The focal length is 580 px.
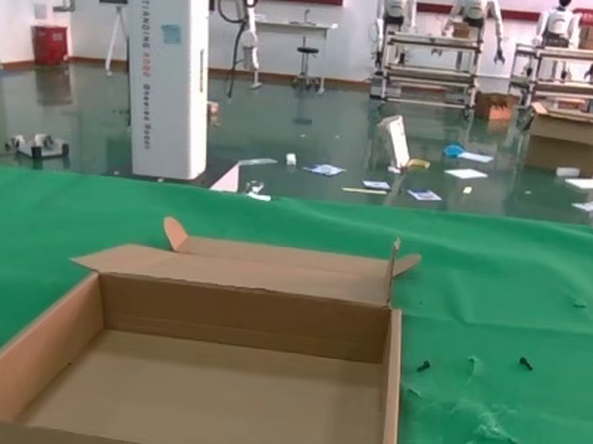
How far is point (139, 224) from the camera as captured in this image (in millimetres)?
715

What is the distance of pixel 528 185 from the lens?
3864 mm

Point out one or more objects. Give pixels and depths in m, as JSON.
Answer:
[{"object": "cloth", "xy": [577, 380], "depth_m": 0.457}]

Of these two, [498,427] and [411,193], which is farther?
[411,193]

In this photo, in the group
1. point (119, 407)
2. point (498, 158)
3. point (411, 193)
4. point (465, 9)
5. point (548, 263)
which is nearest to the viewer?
point (119, 407)

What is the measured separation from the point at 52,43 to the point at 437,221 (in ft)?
22.97

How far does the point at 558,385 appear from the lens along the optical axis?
0.45 metres

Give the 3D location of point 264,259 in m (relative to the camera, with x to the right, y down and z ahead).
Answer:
(-0.035, 0.042, 0.633)

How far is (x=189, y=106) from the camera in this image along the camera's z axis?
7.929 ft

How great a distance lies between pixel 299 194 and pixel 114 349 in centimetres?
285.5

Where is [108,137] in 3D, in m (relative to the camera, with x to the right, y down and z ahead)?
(-1.372, -0.614, 4.287)

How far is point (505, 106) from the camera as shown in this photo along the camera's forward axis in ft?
19.92

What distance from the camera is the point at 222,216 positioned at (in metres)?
0.75

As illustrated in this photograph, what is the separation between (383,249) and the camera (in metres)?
0.69

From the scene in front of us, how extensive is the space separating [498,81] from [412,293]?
6.65m

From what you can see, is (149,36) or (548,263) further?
(149,36)

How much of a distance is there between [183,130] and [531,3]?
534.8 cm

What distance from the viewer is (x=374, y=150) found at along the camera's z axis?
449.7cm
